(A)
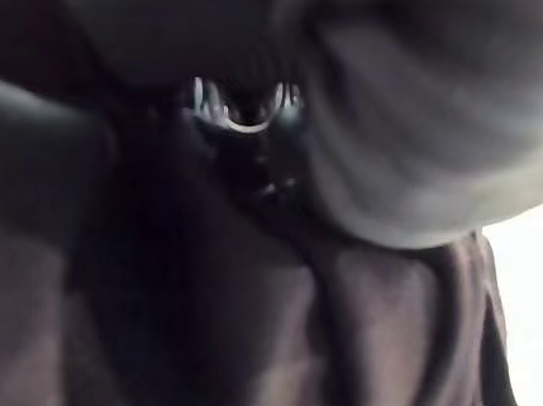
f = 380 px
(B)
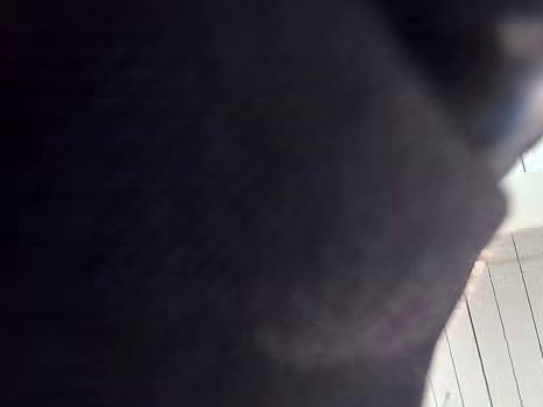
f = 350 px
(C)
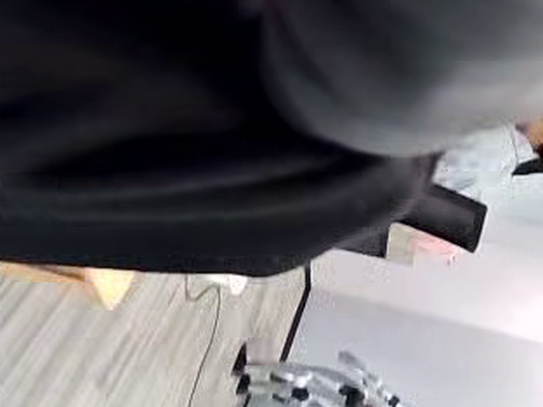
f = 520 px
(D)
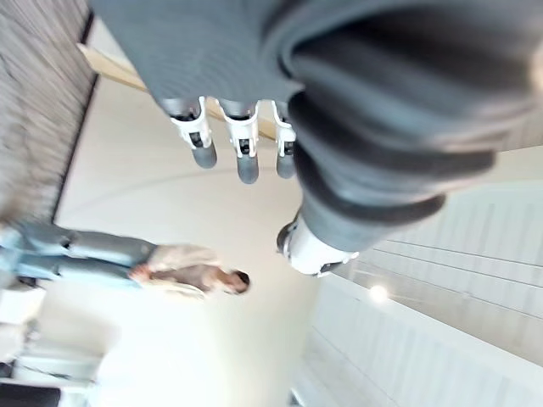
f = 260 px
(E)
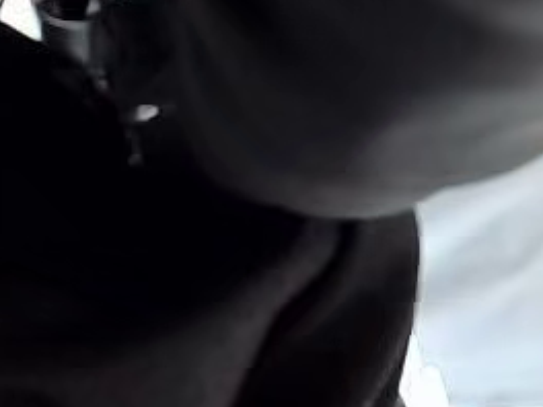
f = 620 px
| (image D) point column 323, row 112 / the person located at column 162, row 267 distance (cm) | 136.1 |
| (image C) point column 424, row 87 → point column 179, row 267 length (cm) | 5.2 |
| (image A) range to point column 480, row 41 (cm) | 4.5 |
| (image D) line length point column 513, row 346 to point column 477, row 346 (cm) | 15.6 |
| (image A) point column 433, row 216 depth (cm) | 6.8 |
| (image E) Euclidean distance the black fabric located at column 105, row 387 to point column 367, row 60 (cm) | 5.1 |
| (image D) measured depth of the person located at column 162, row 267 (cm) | 126.2 |
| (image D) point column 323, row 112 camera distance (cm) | 6.6 |
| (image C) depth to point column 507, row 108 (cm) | 6.9 |
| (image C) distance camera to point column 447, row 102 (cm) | 6.6 |
